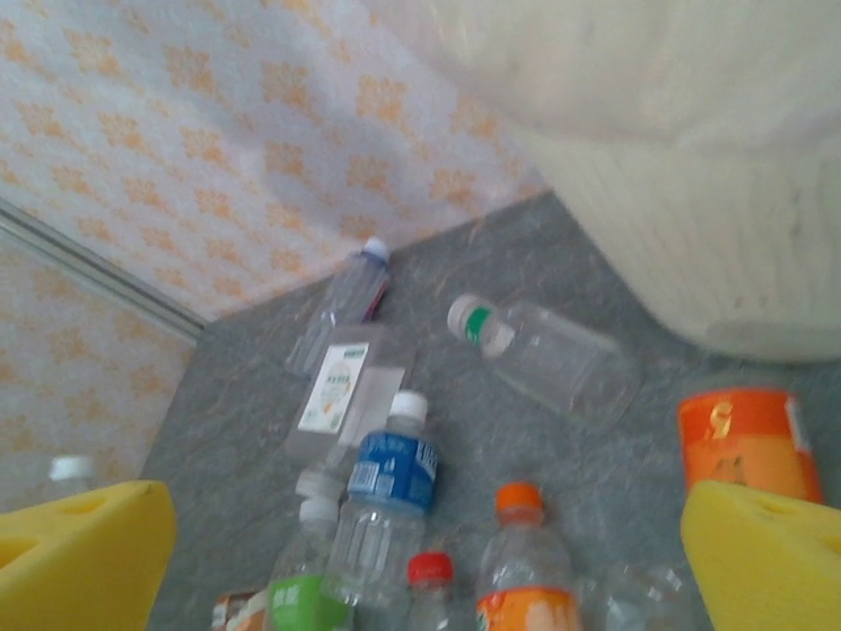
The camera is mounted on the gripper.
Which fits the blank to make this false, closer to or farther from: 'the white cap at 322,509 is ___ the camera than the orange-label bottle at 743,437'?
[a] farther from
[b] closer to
[b]
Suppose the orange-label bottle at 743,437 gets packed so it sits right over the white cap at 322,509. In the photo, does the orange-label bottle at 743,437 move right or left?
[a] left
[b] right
[a]
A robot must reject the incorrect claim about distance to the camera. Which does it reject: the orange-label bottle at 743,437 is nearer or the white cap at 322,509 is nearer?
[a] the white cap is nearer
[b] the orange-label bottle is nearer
[a]
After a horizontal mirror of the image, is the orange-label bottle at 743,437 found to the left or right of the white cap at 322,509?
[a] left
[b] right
[a]
